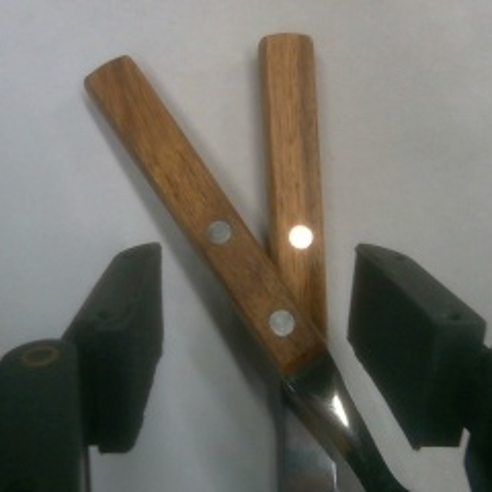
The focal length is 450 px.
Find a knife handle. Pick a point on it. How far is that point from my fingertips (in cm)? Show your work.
Where the fingertips would meet: at (251, 272), depth ~ 11.2 cm
Knife handle: at (183, 181), depth ~ 11.6 cm
Ahead = object depth - fingertip depth = 11.6 - 11.2 = 0.4 cm
Right of the fingertips ~ -1.7 cm
Down from the fingertips ~ -2.3 cm
Distance = sqrt(ahead**2 + right**2 + down**2) = sqrt(0.4**2 + (-1.7)**2 + (-2.3)**2) = 2.9 cm
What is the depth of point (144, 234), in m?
0.130
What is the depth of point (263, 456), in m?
0.121
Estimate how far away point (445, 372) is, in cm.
6.9
